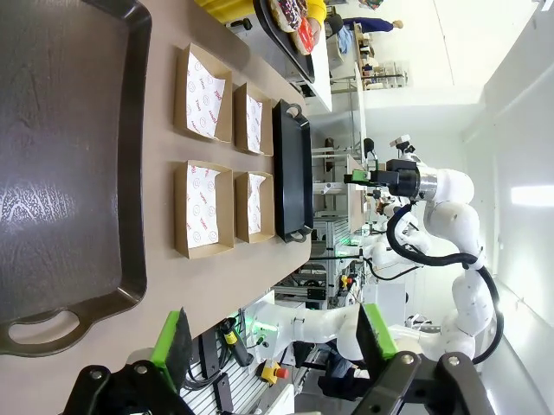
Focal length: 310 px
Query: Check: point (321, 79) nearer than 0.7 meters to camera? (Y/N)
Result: N
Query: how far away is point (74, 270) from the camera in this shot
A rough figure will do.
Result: Roughly 0.3 meters
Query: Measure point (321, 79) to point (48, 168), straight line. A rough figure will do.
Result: Roughly 1.5 meters
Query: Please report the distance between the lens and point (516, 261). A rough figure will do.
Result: Roughly 2.6 meters
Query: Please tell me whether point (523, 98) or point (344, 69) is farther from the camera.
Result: Point (344, 69)
